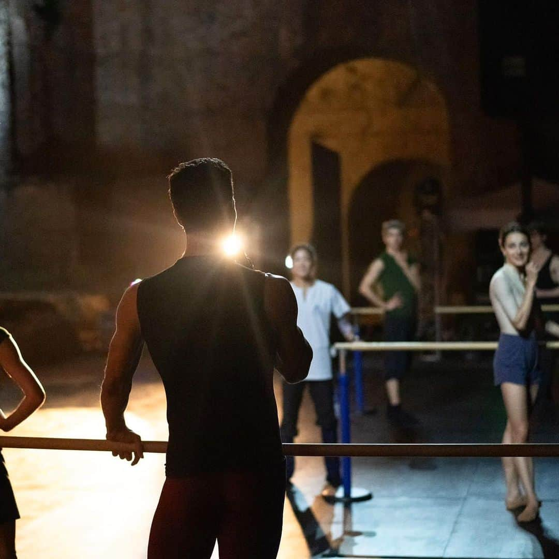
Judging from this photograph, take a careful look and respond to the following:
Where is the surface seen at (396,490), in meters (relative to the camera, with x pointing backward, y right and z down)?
(-6.16, 0.71, 1.29)

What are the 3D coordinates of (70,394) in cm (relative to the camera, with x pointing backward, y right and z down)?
(-1120, -231, 127)

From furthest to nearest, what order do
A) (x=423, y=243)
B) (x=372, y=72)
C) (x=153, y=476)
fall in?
1. (x=372, y=72)
2. (x=423, y=243)
3. (x=153, y=476)

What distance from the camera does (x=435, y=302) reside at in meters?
13.8

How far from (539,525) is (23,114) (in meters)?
12.6

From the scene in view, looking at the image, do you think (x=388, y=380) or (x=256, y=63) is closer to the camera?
(x=388, y=380)

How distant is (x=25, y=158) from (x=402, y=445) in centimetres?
1406

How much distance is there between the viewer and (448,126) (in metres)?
15.1

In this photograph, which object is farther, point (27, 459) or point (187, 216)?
point (27, 459)

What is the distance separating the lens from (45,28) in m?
15.3

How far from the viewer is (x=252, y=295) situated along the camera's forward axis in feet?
7.60

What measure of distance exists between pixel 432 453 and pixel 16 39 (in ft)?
47.1

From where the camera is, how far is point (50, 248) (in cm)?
1594

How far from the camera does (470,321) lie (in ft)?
46.4

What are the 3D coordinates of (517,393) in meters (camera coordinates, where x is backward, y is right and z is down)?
(-5.27, 1.24, 0.59)

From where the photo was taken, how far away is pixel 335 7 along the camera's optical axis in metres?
14.5

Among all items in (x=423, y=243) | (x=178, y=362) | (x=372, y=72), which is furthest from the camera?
(x=372, y=72)

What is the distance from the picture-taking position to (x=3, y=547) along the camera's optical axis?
3182 millimetres

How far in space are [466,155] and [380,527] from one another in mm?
10373

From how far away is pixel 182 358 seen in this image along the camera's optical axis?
7.54 feet

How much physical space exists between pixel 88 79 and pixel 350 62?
4.50 meters

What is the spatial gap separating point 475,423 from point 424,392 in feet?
6.96

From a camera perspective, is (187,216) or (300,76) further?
(300,76)
